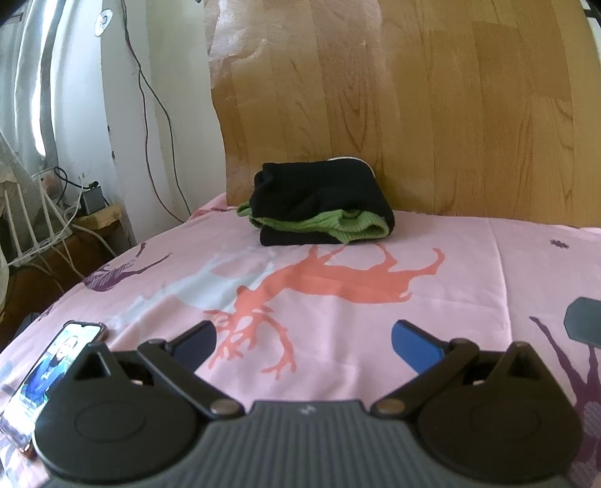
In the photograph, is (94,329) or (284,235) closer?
(94,329)

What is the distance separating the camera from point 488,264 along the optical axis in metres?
0.264

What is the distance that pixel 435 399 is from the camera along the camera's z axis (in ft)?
0.197

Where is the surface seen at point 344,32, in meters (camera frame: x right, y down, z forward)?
(0.063, -0.388, 0.363)

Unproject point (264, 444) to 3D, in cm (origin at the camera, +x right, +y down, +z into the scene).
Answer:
(-0.9, 3.7, 4.7)

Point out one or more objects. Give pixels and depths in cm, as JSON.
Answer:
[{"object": "wood-grain headboard", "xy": [413, 113], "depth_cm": 38.9}, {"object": "coral deer", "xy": [338, 280], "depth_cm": 27.5}]

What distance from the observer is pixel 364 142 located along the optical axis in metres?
0.447

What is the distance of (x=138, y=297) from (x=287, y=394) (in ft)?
0.733

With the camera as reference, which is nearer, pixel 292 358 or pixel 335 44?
pixel 292 358

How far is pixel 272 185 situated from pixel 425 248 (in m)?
0.217

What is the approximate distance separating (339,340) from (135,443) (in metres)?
0.171

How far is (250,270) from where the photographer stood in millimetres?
311

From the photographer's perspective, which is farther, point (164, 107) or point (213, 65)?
point (164, 107)

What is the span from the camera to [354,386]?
0.528ft

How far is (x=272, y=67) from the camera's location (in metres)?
0.438

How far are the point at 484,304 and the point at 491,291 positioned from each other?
25 mm

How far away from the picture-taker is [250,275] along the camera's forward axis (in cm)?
30.1

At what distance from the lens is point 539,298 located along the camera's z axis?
0.196 metres
